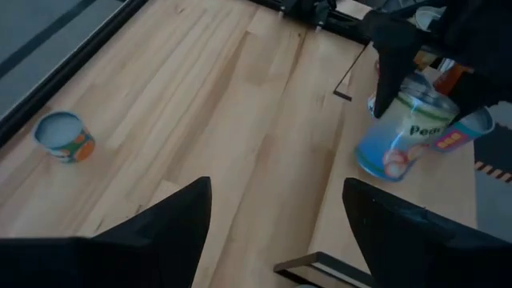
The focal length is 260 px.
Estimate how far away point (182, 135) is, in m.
0.483
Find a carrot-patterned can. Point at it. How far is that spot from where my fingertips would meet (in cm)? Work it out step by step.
Where the fingertips would meet: pixel (281, 191), depth ≈ 11.0 cm
Carrot-patterned can: pixel (61, 133), depth ≈ 38.8 cm
Forward = object depth - fingertip depth = 38.8 - 11.0 = 27.8 cm
Right of the fingertips ≈ -30.8 cm
Down from the fingertips ≈ -3.9 cm
Total distance = sqrt(forward^2 + right^2 + down^2) = sqrt(27.8^2 + (-30.8)^2 + (-3.9)^2) = 41.7 cm
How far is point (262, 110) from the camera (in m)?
0.543
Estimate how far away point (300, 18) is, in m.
0.700
